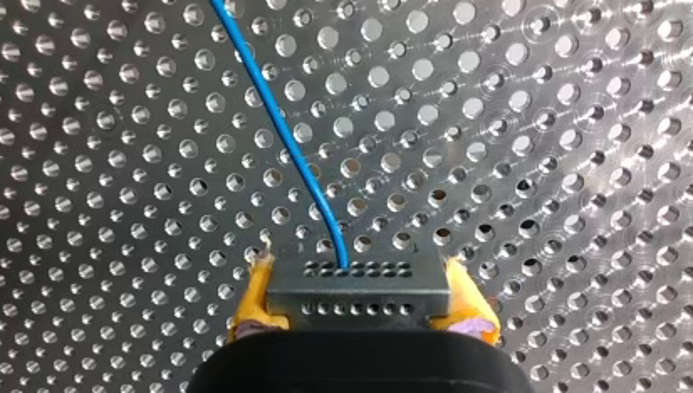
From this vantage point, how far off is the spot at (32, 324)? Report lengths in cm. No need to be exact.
31
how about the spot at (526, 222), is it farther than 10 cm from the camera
yep
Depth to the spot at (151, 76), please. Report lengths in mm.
248
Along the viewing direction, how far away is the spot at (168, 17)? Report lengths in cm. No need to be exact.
24
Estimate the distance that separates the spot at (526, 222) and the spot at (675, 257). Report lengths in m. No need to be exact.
0.07
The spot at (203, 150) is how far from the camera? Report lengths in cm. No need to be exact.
25
